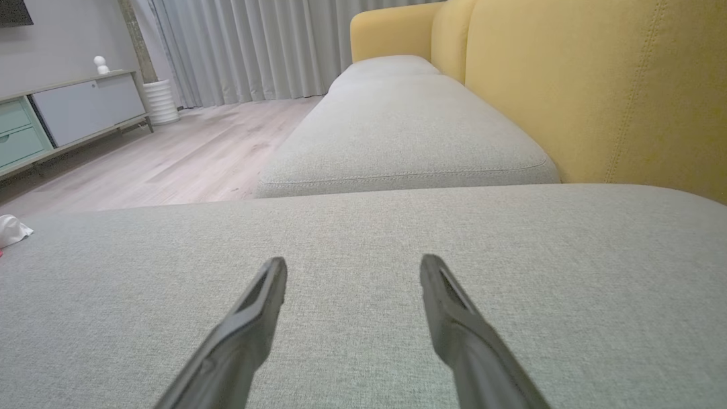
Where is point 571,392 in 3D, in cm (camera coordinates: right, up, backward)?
(10.9, -9.8, -16.5)

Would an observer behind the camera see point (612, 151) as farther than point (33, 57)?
No

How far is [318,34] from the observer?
3.39 meters

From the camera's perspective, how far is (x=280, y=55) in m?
3.46

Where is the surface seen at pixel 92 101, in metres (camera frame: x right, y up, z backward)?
(-1.817, 0.696, -2.180)

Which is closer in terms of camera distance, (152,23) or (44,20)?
(44,20)

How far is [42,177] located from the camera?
6.449 feet

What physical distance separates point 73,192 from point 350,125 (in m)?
1.75

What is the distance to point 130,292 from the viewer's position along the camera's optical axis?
258 millimetres

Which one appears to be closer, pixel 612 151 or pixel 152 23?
pixel 612 151

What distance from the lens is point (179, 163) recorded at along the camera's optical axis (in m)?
1.93

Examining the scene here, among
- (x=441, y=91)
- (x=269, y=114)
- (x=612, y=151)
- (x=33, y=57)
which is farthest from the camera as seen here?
(x=269, y=114)

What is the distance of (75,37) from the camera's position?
2.43 m

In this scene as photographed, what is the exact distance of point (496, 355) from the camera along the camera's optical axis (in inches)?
2.74

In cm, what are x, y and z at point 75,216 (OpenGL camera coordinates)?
(-41.5, -1.5, -45.2)

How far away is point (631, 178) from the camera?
1.701 feet

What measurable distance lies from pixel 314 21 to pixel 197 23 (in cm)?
116.5

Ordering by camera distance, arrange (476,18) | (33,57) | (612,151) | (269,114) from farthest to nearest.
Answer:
(269,114), (33,57), (476,18), (612,151)

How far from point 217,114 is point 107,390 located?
138.54 inches

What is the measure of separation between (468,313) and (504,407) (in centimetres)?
2.5

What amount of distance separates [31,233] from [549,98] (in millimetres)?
883

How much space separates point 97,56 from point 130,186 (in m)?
1.59

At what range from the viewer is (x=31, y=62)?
2.08 meters
